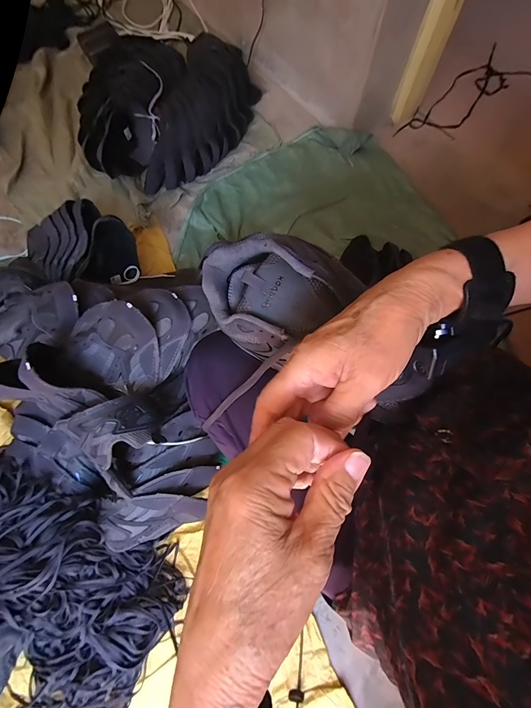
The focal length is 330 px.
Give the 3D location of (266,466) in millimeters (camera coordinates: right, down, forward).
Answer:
(1, 57, 165)

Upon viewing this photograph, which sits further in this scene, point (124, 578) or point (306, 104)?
point (306, 104)

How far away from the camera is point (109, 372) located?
0.558m

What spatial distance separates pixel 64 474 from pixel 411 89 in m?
1.425

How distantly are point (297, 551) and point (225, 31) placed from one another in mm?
1678

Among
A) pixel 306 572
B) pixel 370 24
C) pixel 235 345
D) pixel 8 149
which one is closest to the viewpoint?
pixel 306 572

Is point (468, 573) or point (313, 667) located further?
point (313, 667)

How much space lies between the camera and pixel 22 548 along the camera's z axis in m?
0.560

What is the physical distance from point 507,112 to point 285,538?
5.040 feet

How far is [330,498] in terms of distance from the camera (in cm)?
16.9

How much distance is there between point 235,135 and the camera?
101.4 centimetres

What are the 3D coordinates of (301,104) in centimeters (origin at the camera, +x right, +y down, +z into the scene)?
(12.3, -84.5, 110.1)

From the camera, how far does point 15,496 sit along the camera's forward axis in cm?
59.9

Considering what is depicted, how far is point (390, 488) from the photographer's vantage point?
28.1 centimetres

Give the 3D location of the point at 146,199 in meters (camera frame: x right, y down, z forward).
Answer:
(-0.351, -0.453, 0.956)

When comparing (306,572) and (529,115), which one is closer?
(306,572)

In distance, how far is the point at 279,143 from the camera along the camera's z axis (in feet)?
3.453

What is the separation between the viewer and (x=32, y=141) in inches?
40.15

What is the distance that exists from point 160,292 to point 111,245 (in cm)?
28.7

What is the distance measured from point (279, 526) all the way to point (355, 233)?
3.168 feet

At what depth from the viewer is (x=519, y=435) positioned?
0.227 m

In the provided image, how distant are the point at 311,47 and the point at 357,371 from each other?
1.181m

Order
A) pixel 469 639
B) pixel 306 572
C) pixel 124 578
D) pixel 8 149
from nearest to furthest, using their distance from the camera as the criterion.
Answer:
pixel 306 572 < pixel 469 639 < pixel 124 578 < pixel 8 149
